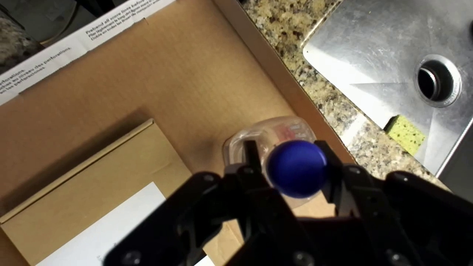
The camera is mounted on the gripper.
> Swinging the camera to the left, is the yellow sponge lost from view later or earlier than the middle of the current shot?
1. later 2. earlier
2
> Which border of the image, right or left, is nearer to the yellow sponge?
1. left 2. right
2
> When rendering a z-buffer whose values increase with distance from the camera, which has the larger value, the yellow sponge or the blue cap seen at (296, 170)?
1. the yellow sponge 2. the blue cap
1
